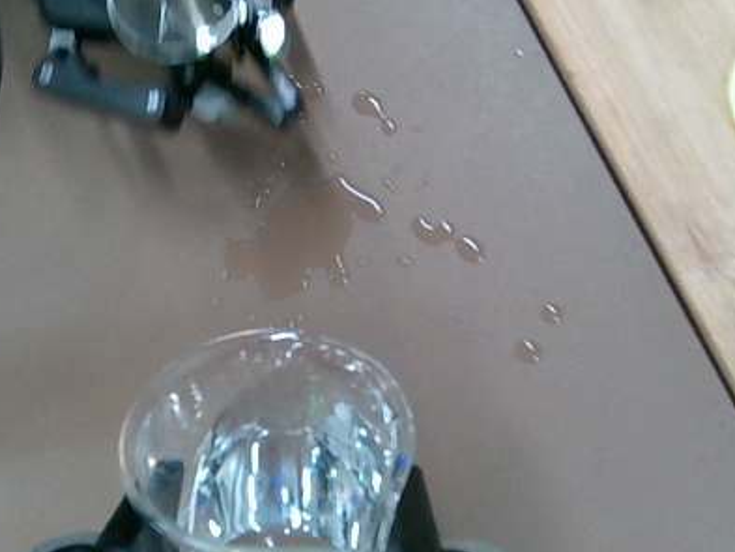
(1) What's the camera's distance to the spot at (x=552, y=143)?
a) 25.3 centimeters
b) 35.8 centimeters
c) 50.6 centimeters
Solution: b
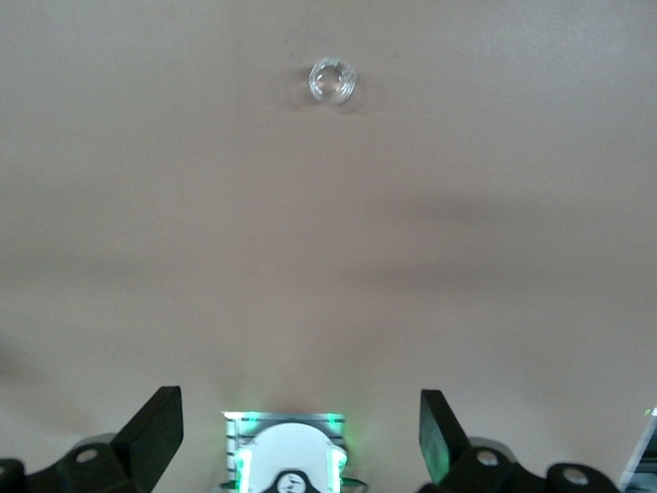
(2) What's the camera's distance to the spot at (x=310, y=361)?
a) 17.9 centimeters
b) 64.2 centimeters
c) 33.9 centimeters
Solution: b
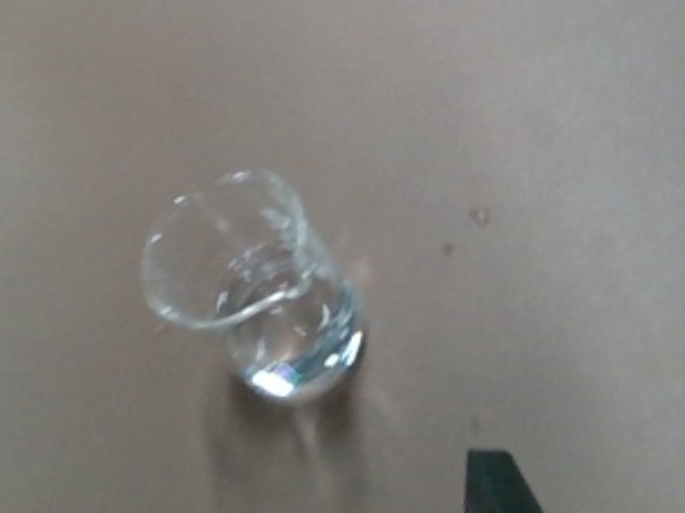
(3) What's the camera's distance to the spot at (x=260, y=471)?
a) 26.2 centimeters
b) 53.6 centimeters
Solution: a
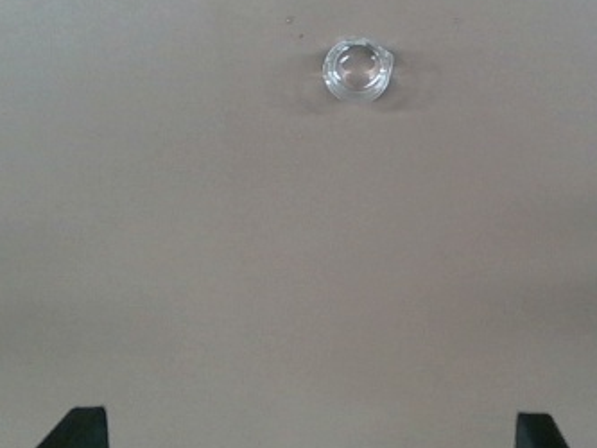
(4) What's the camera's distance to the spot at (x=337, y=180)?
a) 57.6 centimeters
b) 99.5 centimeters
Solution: a
